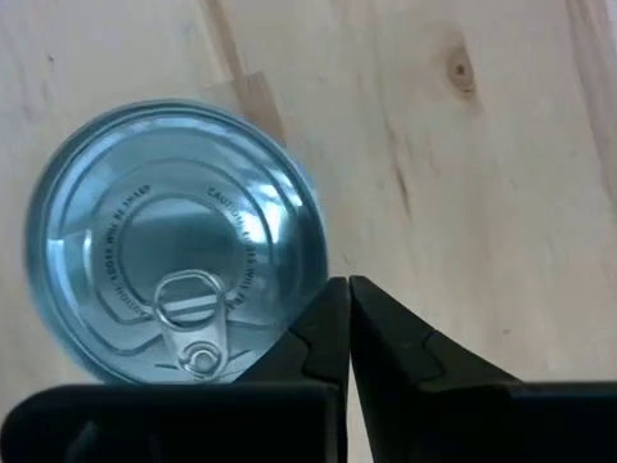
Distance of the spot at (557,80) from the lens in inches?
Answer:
5.2 inches
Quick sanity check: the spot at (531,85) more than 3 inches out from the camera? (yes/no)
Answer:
yes
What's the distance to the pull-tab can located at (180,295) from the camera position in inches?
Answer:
4.9 inches
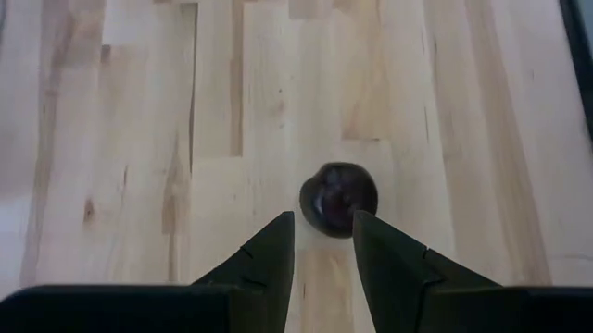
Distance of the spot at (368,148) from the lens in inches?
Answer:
10.4 inches
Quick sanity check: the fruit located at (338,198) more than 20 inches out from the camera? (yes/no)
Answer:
no
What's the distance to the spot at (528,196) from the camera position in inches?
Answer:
10.3 inches
